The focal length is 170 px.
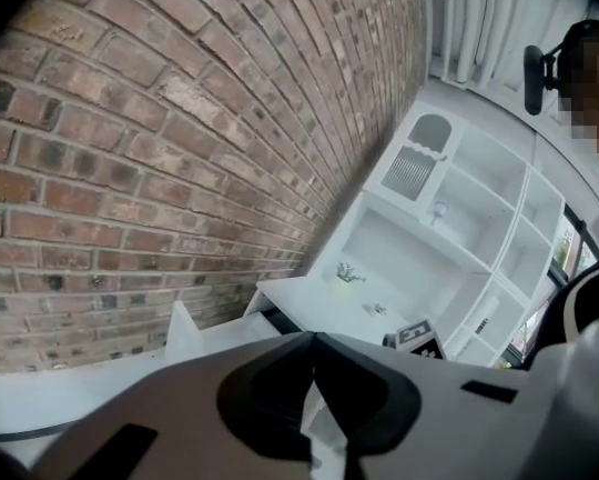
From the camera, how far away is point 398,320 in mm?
798

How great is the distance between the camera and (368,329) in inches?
24.97

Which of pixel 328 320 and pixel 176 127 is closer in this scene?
pixel 176 127

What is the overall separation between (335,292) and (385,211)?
516 millimetres

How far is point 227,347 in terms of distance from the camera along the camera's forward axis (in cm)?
43.8

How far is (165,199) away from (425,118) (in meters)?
1.137

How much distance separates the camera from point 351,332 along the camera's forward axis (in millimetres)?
530

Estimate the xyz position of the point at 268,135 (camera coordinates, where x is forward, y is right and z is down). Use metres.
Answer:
(0.404, -0.082, -0.276)

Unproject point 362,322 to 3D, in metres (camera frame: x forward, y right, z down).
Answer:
(0.670, 0.280, 0.372)

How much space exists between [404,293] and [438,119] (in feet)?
3.228

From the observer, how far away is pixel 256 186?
47.4cm

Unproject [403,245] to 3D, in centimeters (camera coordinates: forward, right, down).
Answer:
(87.2, 60.1, 2.3)

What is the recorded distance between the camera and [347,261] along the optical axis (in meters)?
1.005

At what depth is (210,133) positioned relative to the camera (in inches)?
11.78

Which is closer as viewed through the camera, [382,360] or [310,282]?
[382,360]

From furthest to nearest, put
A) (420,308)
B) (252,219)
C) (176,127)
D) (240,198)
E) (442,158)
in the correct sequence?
(420,308) > (442,158) > (252,219) > (240,198) > (176,127)

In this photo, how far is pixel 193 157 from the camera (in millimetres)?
302

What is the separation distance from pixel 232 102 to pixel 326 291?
0.801 meters

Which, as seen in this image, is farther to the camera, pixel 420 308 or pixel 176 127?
pixel 420 308

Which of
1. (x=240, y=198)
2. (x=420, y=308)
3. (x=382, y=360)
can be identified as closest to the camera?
(x=382, y=360)

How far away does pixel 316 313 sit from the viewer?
53.7 cm

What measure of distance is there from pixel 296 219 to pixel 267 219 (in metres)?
0.176

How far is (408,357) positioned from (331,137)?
69.7cm
